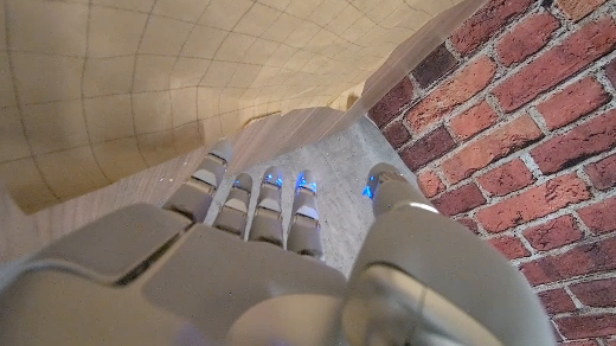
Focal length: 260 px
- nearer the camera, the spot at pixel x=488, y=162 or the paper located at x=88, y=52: The paper located at x=88, y=52
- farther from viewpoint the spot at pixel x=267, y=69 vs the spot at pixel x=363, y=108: The spot at pixel x=363, y=108
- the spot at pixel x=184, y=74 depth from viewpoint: 0.180 metres
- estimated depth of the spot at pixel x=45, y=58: 0.115 metres
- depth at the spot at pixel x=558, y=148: 0.546 metres
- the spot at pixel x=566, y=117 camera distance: 0.528 metres
